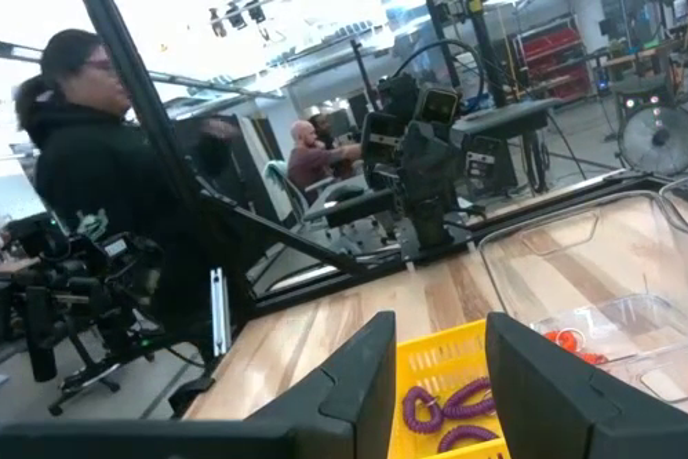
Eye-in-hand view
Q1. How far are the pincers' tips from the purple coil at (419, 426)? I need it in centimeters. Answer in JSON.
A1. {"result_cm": 27.0}

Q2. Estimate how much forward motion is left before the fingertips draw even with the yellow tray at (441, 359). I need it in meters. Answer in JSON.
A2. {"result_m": 0.249}

